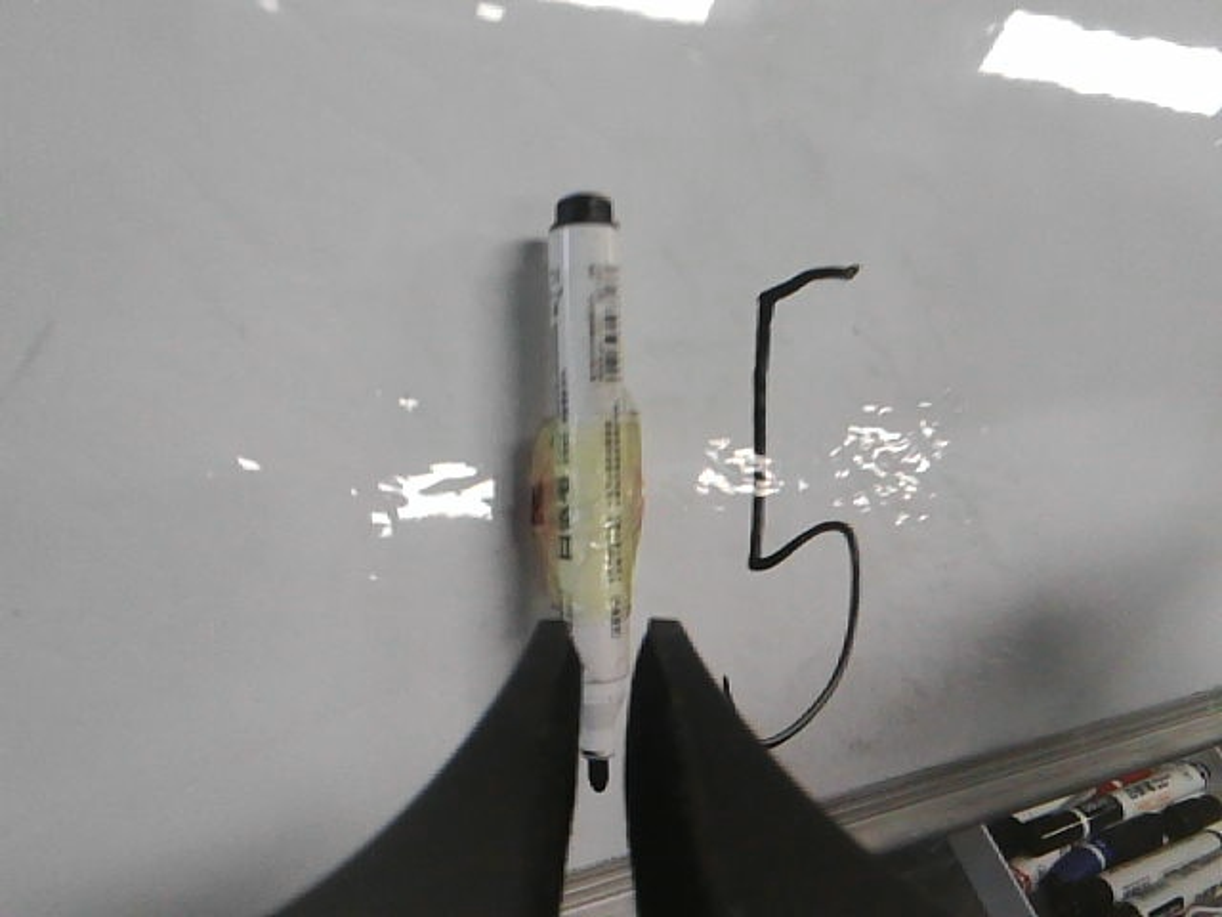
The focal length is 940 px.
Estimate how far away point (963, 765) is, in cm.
29.3
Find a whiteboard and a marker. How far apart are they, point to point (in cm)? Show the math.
Whiteboard: at (277, 205), depth ≈ 18.6 cm
Marker: at (592, 526), depth ≈ 20.3 cm
Gap across the image ≈ 9.0 cm
Depth gap = 20.3 − 18.6 = 1.7 cm
Distance = √(gap across the image² + depth gap²) = √(9.0² + 1.7²) = 9.2 cm
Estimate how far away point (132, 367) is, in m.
0.178
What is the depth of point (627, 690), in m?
0.217
